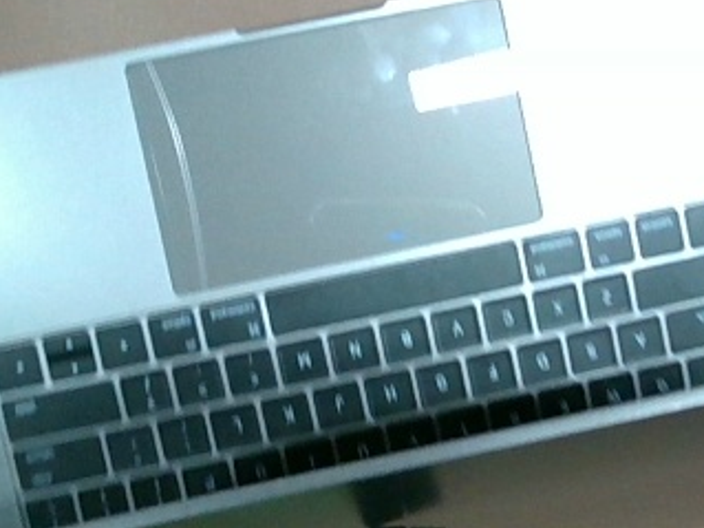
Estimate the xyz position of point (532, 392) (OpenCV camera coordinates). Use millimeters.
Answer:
(67, 47, 311)

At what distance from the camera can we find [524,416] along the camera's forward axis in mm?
309

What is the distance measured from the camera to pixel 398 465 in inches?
6.25

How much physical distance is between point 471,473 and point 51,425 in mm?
199

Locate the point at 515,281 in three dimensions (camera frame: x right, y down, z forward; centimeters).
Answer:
(6.0, 0.6, 30.7)

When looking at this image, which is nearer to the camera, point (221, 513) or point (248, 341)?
point (221, 513)

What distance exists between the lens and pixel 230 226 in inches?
12.29

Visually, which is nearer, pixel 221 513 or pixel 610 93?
pixel 221 513

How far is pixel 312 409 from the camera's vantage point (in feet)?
1.031

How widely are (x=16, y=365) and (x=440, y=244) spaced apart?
0.156 metres

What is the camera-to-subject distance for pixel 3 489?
32.2cm

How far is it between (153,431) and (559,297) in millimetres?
154

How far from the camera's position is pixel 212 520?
0.536 feet

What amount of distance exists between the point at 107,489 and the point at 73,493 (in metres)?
0.012

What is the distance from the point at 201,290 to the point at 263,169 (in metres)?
0.048

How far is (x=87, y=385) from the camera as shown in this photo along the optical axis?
1.041 feet

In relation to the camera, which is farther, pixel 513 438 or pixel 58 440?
pixel 58 440

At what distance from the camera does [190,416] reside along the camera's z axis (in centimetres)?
31.6

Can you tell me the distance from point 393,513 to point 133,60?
19.7cm

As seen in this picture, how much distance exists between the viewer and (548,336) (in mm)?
308

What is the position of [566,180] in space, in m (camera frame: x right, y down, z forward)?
(0.078, -0.031, 0.305)
